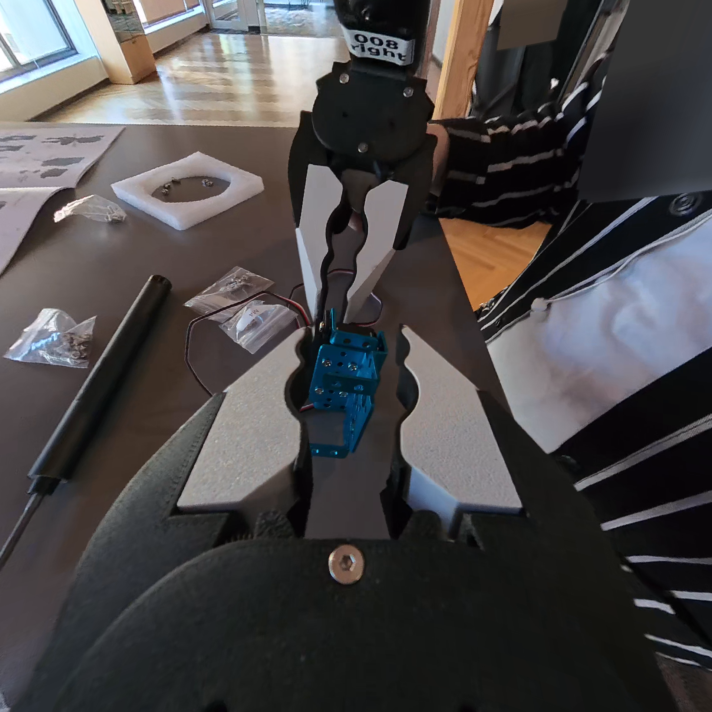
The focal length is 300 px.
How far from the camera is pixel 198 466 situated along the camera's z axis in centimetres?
7.1

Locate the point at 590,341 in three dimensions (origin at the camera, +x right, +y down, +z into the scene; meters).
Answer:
(0.178, -0.011, 0.226)

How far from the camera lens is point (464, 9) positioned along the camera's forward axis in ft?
5.349

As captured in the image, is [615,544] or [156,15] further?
[156,15]

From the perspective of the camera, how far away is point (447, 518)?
0.211 ft

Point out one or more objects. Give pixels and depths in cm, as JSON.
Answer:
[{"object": "dark table", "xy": [160, 401], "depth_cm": 18.8}, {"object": "white lettered label", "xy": [379, 46], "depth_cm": 16.0}, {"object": "black servo", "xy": [358, 329], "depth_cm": 15.8}]

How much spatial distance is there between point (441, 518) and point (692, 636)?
35.3cm

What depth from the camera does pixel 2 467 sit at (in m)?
0.162

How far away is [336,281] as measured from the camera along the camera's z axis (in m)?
0.263

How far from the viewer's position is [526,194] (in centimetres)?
32.6

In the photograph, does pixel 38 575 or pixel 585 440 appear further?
pixel 585 440

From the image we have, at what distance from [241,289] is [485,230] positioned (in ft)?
7.975

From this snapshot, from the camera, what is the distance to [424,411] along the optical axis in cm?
8.6

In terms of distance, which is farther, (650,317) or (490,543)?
(650,317)

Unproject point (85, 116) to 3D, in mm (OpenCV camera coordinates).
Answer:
(-2990, -2642, 3302)

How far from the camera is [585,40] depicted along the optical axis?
3.274 m

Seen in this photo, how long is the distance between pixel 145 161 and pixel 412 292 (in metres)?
0.412

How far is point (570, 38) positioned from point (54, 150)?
490.0 centimetres
